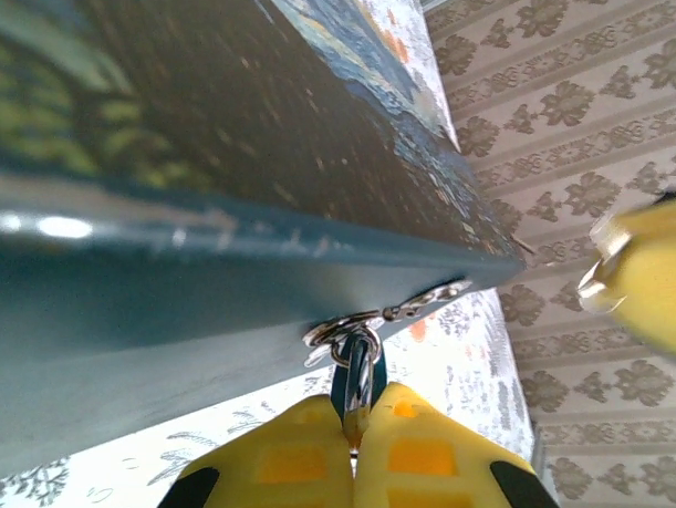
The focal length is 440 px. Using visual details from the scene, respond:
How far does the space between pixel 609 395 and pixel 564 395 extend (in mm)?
58

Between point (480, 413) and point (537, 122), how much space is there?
445mm

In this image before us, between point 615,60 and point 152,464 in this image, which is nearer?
point 152,464

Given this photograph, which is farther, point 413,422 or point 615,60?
point 615,60

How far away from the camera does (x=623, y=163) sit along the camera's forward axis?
0.606 metres

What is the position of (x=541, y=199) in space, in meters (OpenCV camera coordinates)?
(0.311, -0.083, 0.661)

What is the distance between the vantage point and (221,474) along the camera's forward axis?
61 millimetres

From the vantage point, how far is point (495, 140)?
0.690m

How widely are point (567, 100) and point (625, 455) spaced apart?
520mm

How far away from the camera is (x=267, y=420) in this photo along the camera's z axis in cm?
18.4

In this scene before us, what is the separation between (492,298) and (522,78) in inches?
13.41

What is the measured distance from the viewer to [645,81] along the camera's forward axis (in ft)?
1.931

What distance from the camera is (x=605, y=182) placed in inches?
24.28

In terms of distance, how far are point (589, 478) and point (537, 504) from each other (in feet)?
2.444

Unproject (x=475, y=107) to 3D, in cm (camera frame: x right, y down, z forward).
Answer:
(22.3, -23.7, 70.3)

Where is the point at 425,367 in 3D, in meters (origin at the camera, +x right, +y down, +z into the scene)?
(0.071, 0.092, 0.350)

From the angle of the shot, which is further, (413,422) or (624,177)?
(624,177)

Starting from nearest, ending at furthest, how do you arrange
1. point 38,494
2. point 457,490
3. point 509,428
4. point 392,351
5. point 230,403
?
1. point 457,490
2. point 38,494
3. point 230,403
4. point 392,351
5. point 509,428

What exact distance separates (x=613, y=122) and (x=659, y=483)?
50.6 cm

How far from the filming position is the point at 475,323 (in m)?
0.518

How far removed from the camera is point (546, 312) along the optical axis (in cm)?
66.2

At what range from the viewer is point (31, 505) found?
0.345ft

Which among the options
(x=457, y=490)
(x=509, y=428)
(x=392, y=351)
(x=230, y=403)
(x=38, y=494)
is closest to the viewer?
(x=457, y=490)
